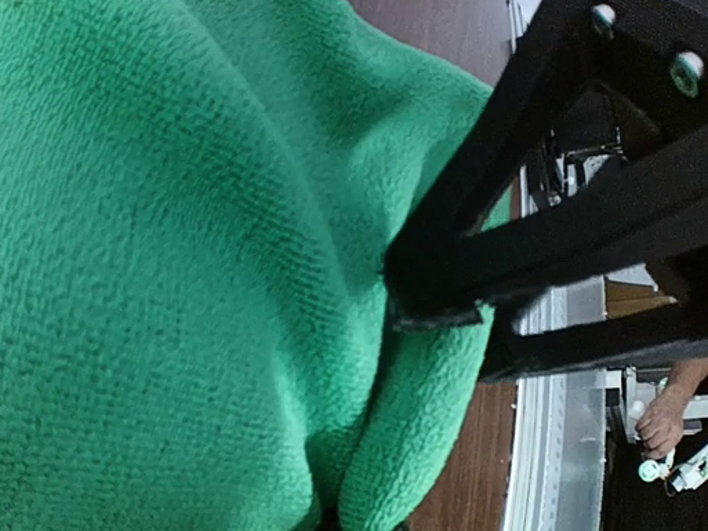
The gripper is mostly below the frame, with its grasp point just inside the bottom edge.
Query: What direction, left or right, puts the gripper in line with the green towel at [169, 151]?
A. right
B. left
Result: B. left
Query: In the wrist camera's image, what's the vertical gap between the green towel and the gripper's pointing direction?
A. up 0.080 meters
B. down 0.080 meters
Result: A. up 0.080 meters
